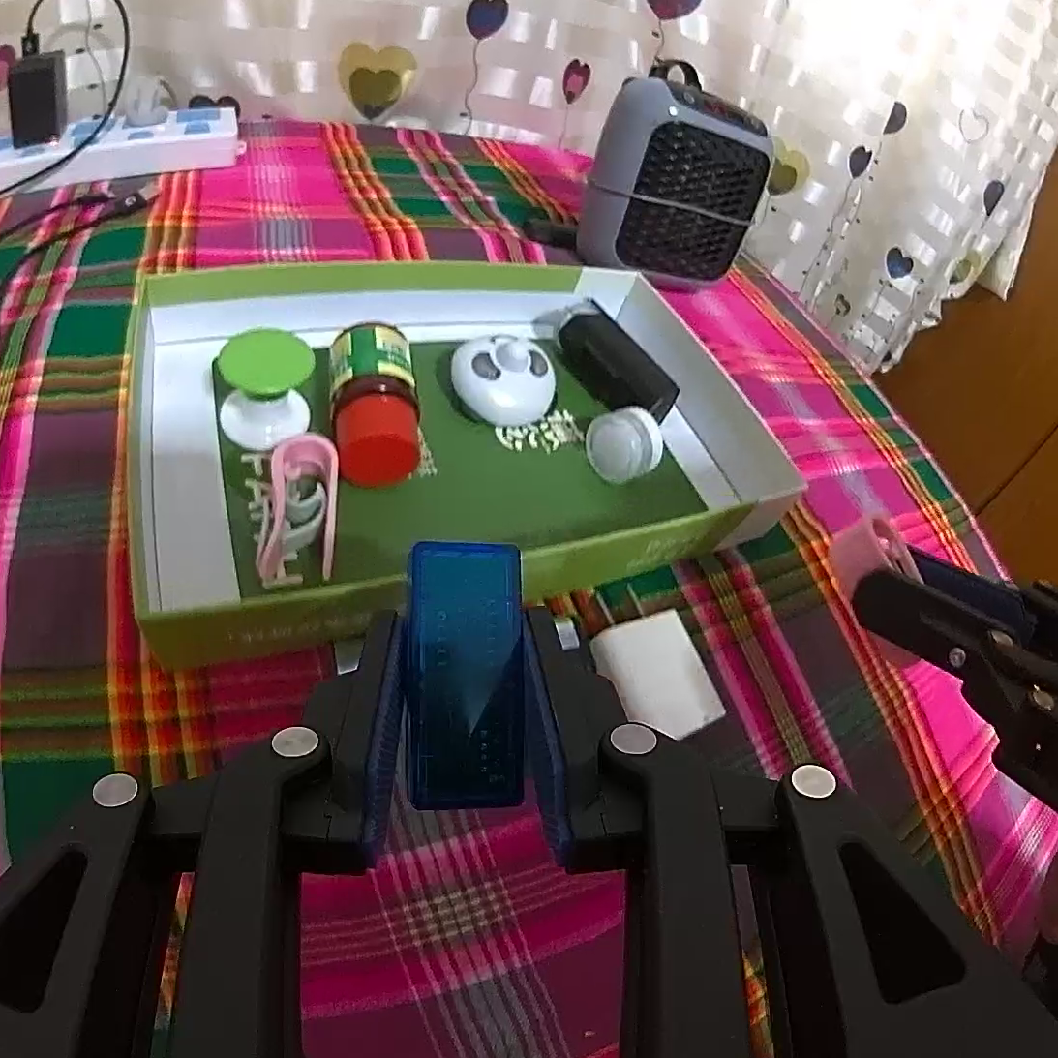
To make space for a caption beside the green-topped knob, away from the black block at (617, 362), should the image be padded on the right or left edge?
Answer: Left
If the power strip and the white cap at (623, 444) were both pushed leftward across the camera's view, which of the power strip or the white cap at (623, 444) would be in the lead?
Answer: The power strip
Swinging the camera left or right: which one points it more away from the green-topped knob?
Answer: Right
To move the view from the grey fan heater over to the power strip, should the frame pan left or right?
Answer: Left
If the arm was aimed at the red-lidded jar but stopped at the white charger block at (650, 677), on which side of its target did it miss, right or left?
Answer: Right
